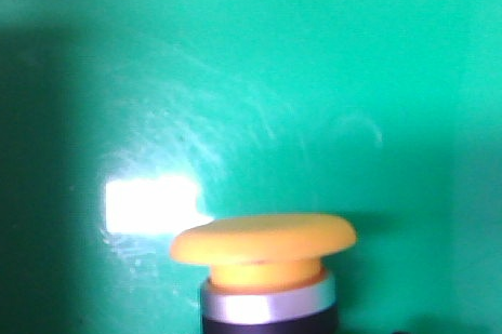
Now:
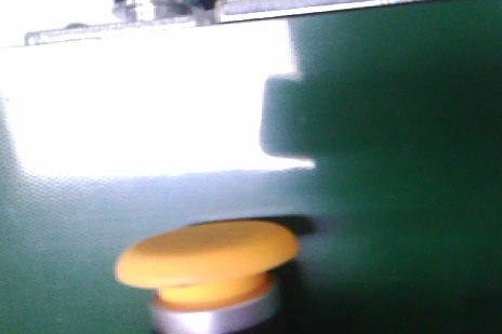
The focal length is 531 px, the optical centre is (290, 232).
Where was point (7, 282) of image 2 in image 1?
out of view
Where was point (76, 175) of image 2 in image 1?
out of view
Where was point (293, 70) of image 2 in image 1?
out of view
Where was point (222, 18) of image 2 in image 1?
out of view
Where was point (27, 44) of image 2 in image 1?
out of view
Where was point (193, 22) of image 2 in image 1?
out of view
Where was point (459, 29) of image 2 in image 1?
out of view
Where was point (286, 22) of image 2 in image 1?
out of view
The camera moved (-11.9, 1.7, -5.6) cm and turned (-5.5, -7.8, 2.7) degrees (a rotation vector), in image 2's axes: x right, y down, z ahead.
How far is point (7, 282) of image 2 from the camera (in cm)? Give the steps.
In image 1: out of view, so can't triangulate
Estimated depth ≈ 14.7 cm
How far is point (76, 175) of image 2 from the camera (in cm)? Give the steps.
In image 1: out of view, so can't triangulate
Estimated depth ≈ 14.0 cm
